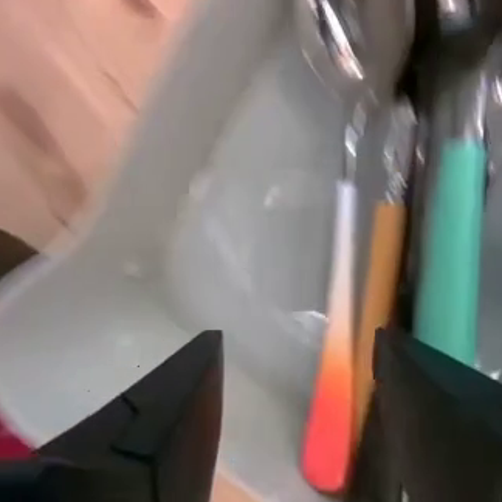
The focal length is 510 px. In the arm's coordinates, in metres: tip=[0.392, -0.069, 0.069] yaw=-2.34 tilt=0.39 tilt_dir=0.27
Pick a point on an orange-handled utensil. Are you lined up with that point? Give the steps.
Orange-handled utensil: pixel (349, 352)
Spot straight below the gripper: (345, 311)
Offset right in the image ≈ 0.002 m
Offset up in the image ≈ -0.012 m
Image right, in the arm's axes = (cos(yaw), sin(yaw)) = (cos(-2.34), sin(-2.34)) = (-0.696, -0.718)
Image up, in the arm's axes = (-sin(yaw), cos(yaw)) = (0.718, -0.696)
Move = offset right × image right + offset up × image up = 0.002 × (-0.696, -0.718) + (-0.012) × (0.718, -0.696) = (-0.010, 0.007) m
Target = tip + move = (0.392, -0.069) + (-0.010, 0.007) = (0.382, -0.062) m
Distance to move = √((-0.010)² + 0.007²) = 0.012 m
Lined up (within 0.02 m)? 0.012 < 0.02, so yes
